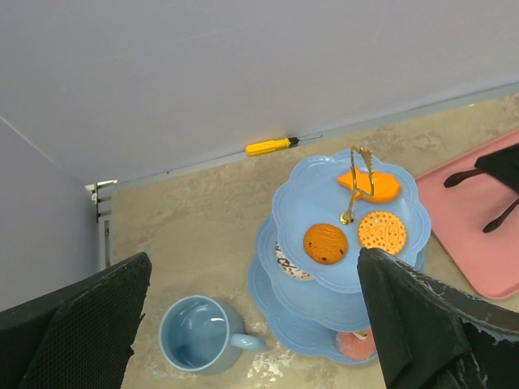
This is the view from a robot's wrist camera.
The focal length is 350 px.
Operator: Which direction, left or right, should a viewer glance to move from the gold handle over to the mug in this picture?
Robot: left
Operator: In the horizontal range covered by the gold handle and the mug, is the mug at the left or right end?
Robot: left
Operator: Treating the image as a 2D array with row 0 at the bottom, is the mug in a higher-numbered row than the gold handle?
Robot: no
